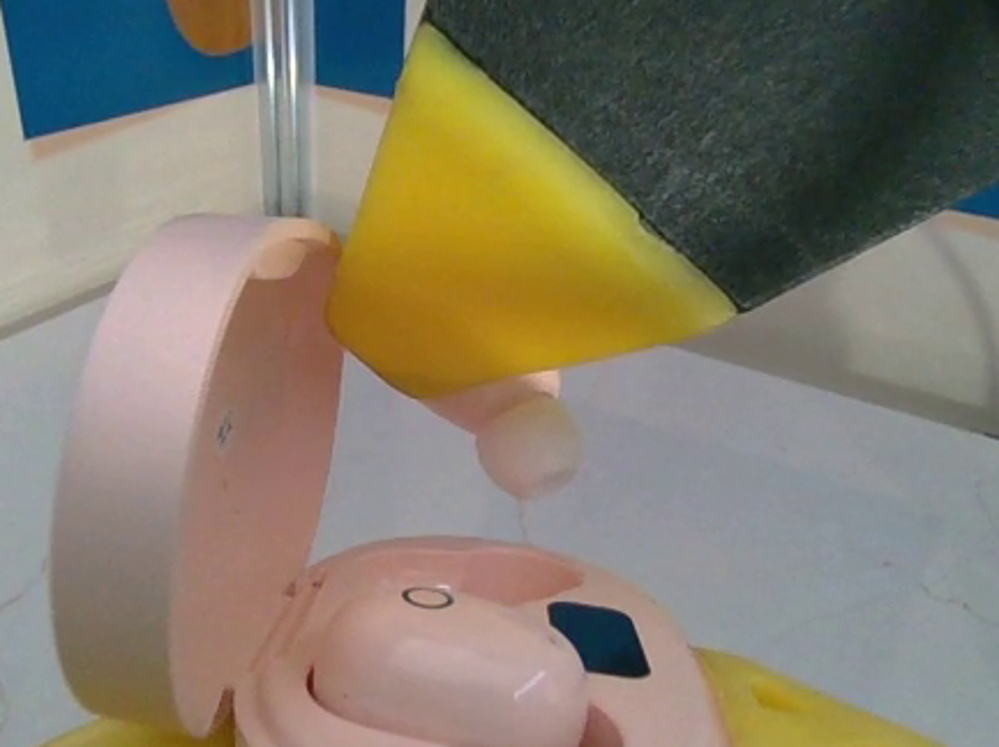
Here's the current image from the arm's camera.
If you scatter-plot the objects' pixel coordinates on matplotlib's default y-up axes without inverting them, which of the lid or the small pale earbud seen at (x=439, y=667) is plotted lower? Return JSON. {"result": "the lid"}
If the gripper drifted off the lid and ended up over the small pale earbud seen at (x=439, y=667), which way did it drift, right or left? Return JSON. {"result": "right"}
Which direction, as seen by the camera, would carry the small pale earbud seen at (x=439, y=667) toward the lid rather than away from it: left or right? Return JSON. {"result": "left"}
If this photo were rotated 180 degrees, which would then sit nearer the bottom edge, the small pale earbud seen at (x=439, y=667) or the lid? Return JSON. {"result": "the lid"}
